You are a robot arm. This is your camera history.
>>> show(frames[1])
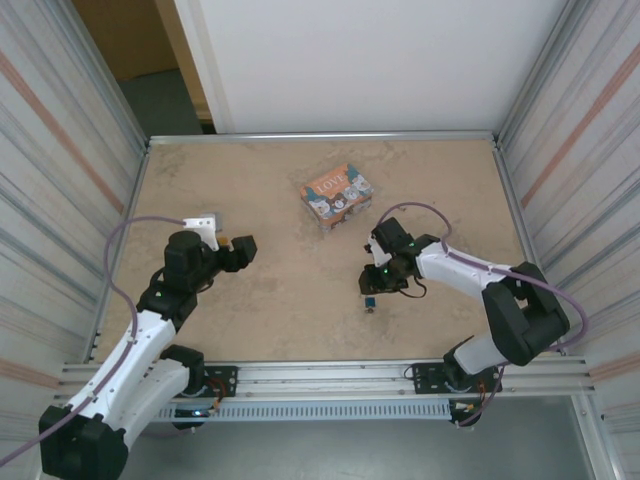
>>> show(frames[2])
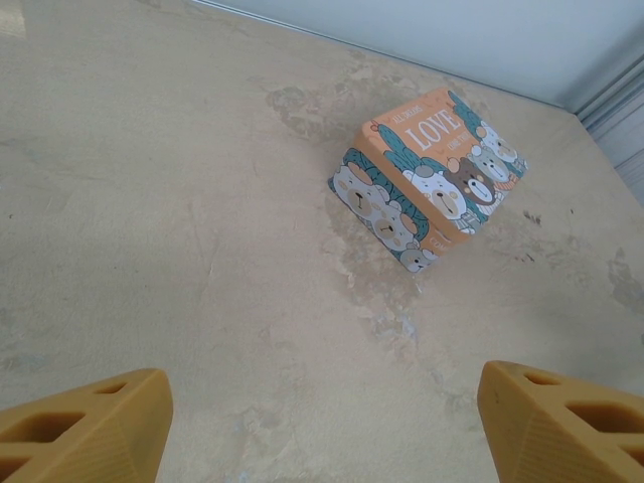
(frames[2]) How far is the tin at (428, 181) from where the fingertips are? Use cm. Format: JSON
{"answer_cm": 26}
